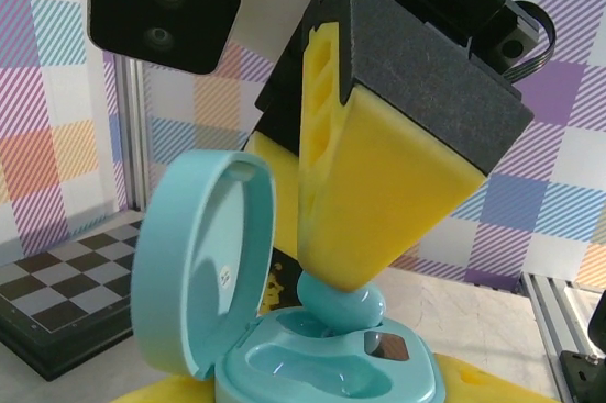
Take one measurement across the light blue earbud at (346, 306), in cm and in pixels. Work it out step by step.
Actual size: about 1.9 cm
Endpoints: (299, 299), (383, 313)
Size in pixels = sqrt((383 - 299)^2 + (313 - 299)^2) = 85 px
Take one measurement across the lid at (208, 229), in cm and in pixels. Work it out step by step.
Actual size: about 3.8 cm
Endpoints: (178, 374), (225, 151)
Size in pixels = sqrt((225 - 178)^2 + (374 - 151)^2) = 228 px
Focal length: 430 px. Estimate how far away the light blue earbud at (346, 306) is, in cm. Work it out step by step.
Depth = focal length * actual size / size in pixels = 430 * 1.9 / 85 = 9.6 cm
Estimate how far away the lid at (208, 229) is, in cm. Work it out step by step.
Depth = focal length * actual size / size in pixels = 430 * 3.8 / 228 = 7.2 cm
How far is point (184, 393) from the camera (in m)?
0.078
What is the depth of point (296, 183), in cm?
14.4
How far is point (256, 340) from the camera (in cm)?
8.5
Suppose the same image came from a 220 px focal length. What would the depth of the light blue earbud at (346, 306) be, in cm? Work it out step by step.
Depth = focal length * actual size / size in pixels = 220 * 1.9 / 85 = 4.9 cm
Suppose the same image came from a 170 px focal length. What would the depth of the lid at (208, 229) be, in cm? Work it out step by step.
Depth = focal length * actual size / size in pixels = 170 * 3.8 / 228 = 2.8 cm
